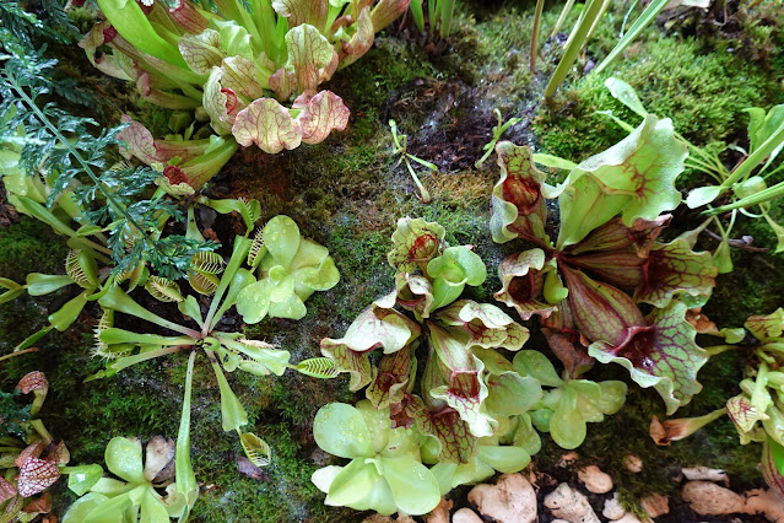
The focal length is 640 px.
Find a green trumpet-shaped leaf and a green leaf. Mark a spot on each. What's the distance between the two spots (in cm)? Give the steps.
Green trumpet-shaped leaf: at (623, 182), depth ≈ 35.6 cm
Green leaf: at (184, 447), depth ≈ 38.2 cm
Difference across the image ≈ 29.8 cm
Depth difference = 38.2 − 35.6 = 2.6 cm
Total distance = √(difference across the image² + depth difference²) = √(29.8² + 2.6²) = 29.9 cm
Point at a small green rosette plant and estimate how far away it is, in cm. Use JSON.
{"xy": [372, 462], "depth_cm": 37.9}
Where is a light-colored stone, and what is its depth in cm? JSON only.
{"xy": [712, 499], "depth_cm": 41.6}
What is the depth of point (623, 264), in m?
0.39
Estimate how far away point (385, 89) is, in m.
0.43
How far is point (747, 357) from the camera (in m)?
0.40
